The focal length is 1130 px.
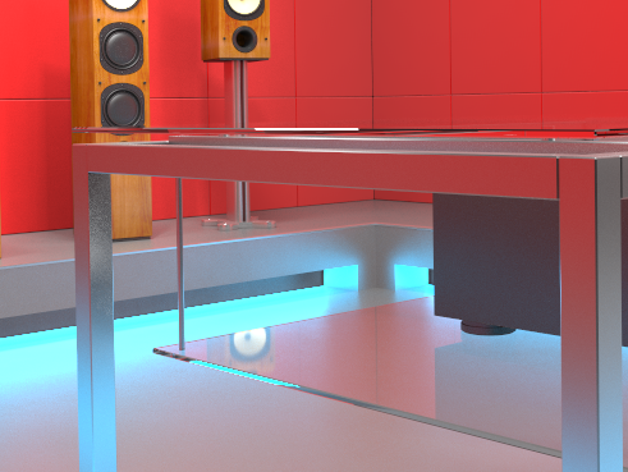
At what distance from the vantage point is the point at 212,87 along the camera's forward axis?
4810 mm

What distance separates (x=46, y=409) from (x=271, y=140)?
1943mm

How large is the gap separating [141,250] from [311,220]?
40.9 inches

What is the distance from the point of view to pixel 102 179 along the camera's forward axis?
1015 millimetres

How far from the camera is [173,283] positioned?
378 centimetres

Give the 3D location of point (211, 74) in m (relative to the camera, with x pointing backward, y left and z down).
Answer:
(-4.80, 0.44, -0.69)

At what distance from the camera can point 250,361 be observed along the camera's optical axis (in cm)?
102

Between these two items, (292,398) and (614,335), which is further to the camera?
(292,398)

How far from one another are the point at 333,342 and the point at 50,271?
251 centimetres

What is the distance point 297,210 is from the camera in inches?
198

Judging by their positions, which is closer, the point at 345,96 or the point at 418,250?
the point at 418,250

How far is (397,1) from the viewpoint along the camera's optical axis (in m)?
5.29

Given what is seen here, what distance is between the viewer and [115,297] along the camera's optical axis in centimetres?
363

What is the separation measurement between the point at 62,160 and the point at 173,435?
2093 millimetres

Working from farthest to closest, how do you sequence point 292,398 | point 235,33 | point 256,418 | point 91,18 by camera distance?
point 235,33
point 91,18
point 292,398
point 256,418

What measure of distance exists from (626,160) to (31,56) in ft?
12.6

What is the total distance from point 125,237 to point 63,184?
555 millimetres

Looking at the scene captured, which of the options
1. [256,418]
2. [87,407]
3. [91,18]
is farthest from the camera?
[91,18]

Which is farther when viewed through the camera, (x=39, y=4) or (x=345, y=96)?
(x=345, y=96)

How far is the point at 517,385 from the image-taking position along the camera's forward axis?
92cm

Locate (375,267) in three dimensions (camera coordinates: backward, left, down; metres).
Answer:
(-4.43, -0.24, 0.12)

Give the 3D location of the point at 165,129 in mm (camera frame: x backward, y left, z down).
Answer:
(-910, 119, -86)

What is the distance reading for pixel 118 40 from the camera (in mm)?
3860
